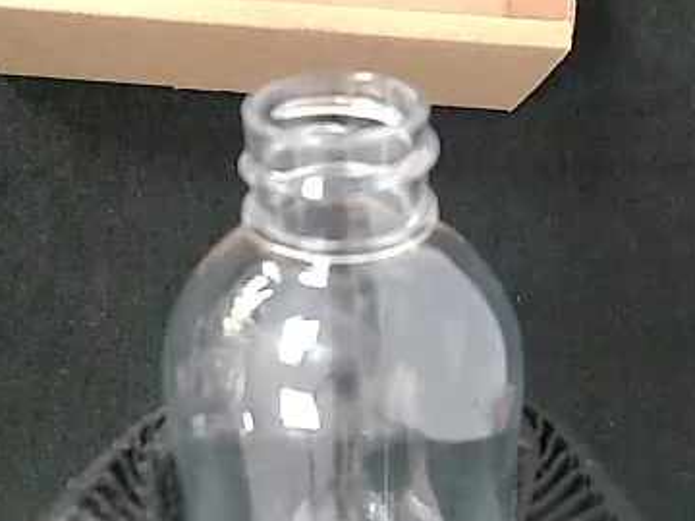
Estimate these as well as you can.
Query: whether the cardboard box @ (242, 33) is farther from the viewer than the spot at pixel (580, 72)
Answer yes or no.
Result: No
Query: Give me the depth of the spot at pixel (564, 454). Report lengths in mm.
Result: 113 mm
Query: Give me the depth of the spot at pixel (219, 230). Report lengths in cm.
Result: 25.0 cm
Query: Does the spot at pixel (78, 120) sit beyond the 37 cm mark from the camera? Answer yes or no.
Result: No
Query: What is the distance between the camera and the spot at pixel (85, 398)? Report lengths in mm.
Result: 245 mm
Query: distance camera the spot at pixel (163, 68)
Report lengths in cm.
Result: 23.7 cm
